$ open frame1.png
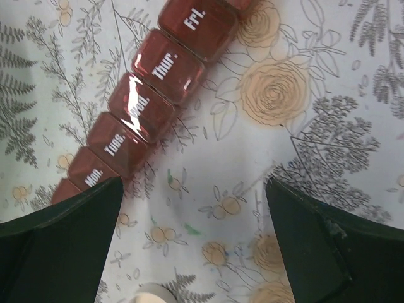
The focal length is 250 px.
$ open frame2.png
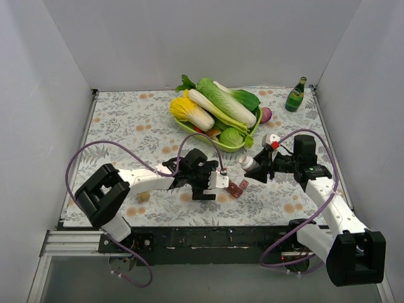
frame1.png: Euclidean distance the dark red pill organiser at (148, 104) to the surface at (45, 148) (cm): 11
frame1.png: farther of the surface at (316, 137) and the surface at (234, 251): surface at (234, 251)
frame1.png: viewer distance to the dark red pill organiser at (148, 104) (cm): 14
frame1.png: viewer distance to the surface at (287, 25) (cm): 14
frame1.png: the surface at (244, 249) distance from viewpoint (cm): 17
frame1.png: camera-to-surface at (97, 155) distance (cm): 16
